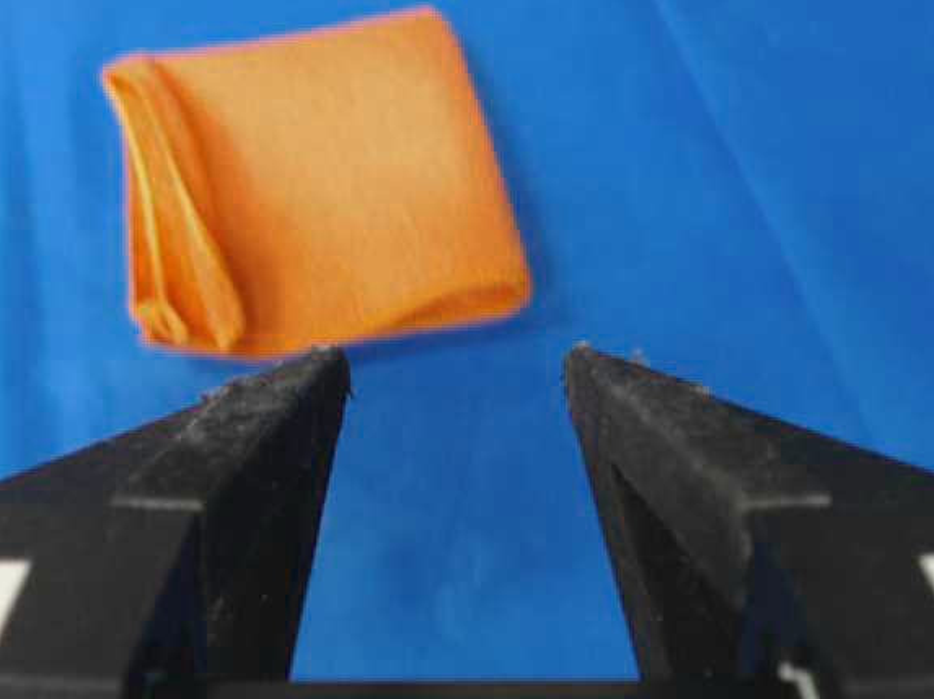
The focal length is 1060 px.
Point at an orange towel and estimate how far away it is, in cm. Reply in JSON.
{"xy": [317, 194], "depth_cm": 40.1}
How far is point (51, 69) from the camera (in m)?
0.453
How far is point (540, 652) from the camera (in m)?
0.325
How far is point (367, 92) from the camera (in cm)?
42.7
